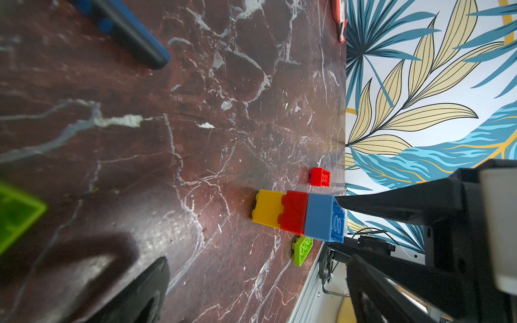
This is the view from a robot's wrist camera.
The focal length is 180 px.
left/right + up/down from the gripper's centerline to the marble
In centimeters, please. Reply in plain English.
Relative to where the gripper currently aims, the marble lies 6.3 cm left and 4.6 cm up.
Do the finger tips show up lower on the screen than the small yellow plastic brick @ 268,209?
Yes.
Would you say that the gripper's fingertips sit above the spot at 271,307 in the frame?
Yes.
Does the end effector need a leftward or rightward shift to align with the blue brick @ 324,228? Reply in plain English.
To line up with the blue brick @ 324,228, the gripper must shift right.
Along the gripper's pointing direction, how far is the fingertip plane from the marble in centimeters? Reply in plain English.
Along the gripper's pointing direction, the marble lies ahead of the fingertips by 3.1 cm.
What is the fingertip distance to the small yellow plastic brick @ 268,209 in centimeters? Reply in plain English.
The Euclidean distance from the gripper fingertips to the small yellow plastic brick @ 268,209 is 8.1 cm.
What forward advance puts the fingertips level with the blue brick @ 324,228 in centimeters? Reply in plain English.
The approach-axis offset between the TCP and the blue brick @ 324,228 is 3.5 cm.
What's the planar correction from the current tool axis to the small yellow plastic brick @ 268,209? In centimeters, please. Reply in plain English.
Aligning the claw with the small yellow plastic brick @ 268,209 in the gripper's own frame takes 1.0 cm right and 3.0 cm down.
